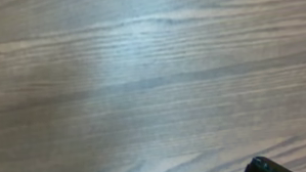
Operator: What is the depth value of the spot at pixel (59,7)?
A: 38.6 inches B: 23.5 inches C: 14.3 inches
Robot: C
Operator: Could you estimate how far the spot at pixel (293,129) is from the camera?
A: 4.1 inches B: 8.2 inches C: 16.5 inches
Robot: C
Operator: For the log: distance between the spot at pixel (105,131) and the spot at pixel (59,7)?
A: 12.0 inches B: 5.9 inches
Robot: B
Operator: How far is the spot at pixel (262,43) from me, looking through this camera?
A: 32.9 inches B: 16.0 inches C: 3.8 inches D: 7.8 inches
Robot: B
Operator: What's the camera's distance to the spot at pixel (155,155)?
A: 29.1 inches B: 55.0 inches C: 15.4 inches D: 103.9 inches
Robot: C
